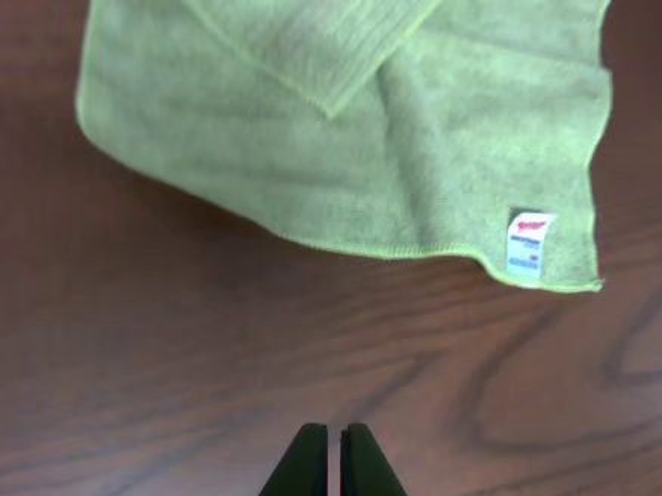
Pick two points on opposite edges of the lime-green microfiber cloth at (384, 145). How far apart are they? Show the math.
Real size: about 27.8 cm
Endpoints: (97, 145), (596, 145)
Apparent size = 596 - 97 = 499 px
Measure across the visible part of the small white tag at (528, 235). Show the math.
Real size: about 3.7 cm
Endpoints: (519, 276), (534, 214)
Apparent size = sqrt((534 - 519)^2 + (276 - 214)^2) = 64 px
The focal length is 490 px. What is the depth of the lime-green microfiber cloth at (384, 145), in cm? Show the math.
Distance = focal length * real size / apparent size = 490 * 27.8 / 499 = 27.3 cm
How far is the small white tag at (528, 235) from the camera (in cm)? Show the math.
Distance = focal length * real size / apparent size = 490 * 3.7 / 64 = 28.3 cm
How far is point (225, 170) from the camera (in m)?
0.24
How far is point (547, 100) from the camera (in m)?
0.29
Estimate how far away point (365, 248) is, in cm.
24.8
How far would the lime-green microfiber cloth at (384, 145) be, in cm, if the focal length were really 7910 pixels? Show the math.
Distance = focal length * real size / apparent size = 7910 * 27.8 / 499 = 440.7 cm
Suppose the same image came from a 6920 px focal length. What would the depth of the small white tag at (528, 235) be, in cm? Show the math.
Distance = focal length * real size / apparent size = 6920 * 3.7 / 64 = 400.1 cm
